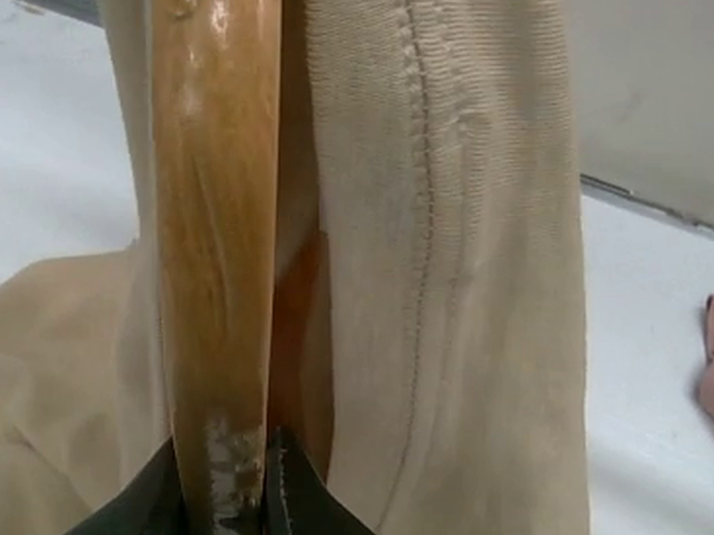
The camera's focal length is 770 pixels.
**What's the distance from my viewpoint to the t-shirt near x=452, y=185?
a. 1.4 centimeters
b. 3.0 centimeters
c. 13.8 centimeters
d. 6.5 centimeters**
c

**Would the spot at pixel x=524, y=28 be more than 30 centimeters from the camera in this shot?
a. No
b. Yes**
a

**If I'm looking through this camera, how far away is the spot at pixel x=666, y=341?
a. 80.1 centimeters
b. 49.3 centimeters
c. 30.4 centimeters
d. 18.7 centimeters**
b

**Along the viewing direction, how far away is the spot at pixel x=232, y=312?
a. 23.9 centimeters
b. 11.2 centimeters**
b

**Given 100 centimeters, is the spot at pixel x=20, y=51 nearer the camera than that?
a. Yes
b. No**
a

